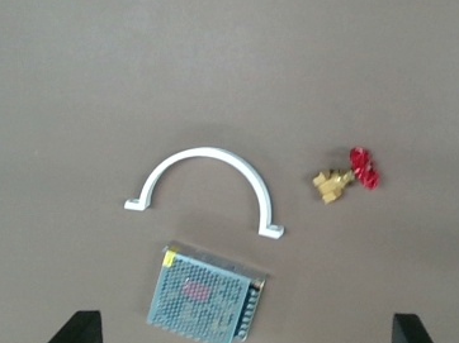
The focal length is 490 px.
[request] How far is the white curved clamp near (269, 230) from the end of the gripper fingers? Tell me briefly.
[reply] The distance from the fingertips to the white curved clamp near (269, 230) is 43.4 centimeters.
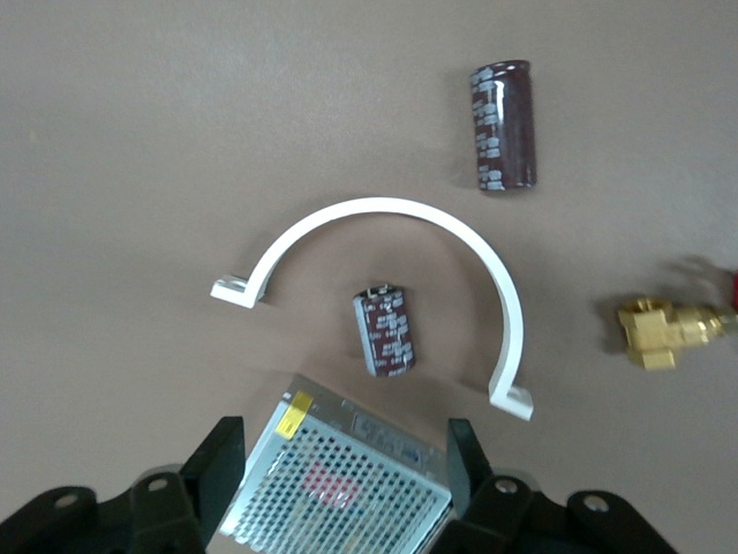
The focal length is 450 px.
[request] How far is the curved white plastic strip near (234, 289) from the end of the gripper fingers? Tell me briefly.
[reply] The distance from the fingertips to the curved white plastic strip near (234, 289) is 12.7 centimeters.
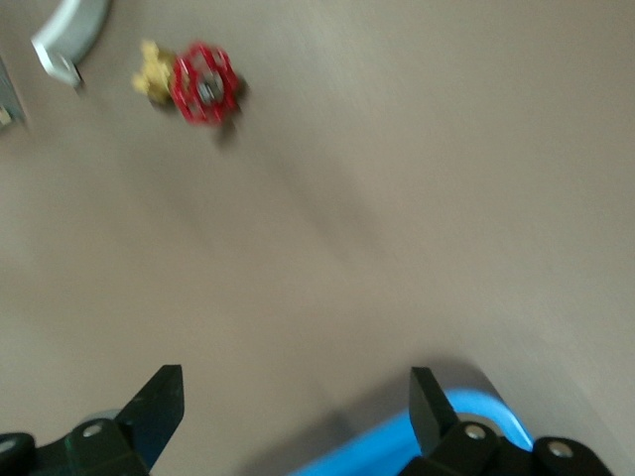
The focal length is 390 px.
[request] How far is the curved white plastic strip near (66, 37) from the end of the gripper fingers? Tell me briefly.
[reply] The distance from the fingertips to the curved white plastic strip near (66, 37) is 30.9 centimeters.
